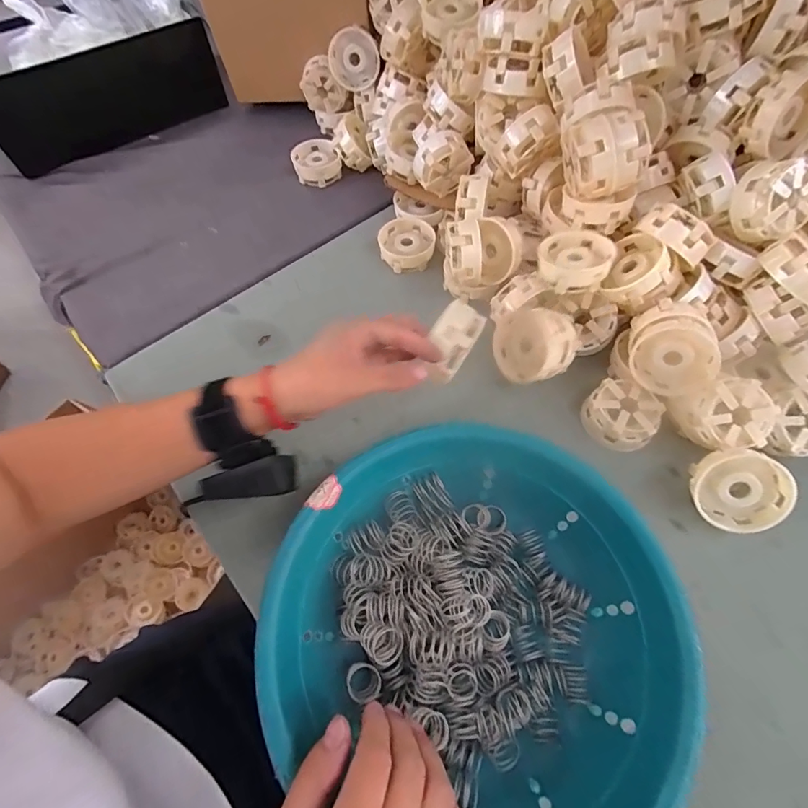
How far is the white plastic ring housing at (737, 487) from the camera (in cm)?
36.2
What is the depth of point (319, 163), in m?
0.593
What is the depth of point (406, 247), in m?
0.516
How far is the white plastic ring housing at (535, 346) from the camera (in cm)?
42.6
